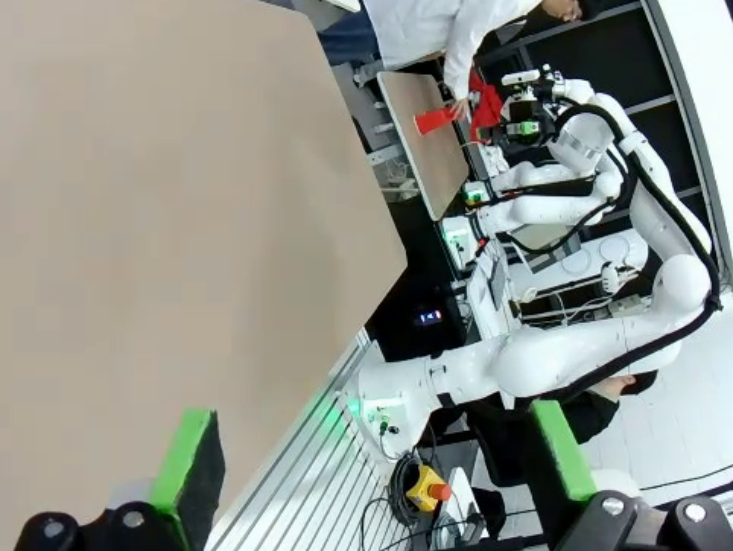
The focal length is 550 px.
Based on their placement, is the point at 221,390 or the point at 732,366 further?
the point at 732,366

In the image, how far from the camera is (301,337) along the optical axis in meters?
0.718

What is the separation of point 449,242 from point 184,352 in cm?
172.3

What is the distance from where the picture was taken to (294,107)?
90.9 centimetres

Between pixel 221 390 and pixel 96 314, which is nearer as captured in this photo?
pixel 96 314

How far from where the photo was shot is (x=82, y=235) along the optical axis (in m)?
0.430

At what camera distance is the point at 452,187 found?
2548 mm

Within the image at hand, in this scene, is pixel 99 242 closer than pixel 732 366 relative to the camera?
Yes

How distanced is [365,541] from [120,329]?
72.0cm

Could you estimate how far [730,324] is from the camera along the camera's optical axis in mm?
3366

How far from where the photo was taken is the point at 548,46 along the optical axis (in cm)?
393.8

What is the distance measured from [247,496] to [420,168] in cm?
163.1

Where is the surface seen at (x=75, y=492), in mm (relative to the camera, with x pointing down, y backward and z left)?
(161, -348, 217)

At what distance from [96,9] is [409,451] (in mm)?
996

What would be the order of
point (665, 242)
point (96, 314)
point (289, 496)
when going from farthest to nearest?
point (665, 242) → point (289, 496) → point (96, 314)

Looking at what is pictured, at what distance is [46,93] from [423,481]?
1.027 meters

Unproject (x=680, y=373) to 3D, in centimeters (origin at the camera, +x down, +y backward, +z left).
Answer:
(66.3, -322.5, -209.3)

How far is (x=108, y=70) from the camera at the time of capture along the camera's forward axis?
505 millimetres

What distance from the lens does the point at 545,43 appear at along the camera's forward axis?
393.2 cm

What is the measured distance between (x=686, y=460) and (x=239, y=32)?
2952 mm

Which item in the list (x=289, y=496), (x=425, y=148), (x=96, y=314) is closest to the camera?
(x=96, y=314)

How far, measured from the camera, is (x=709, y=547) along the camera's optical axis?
82 millimetres

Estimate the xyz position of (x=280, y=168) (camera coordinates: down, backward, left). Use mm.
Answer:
(-158, -796, 127)
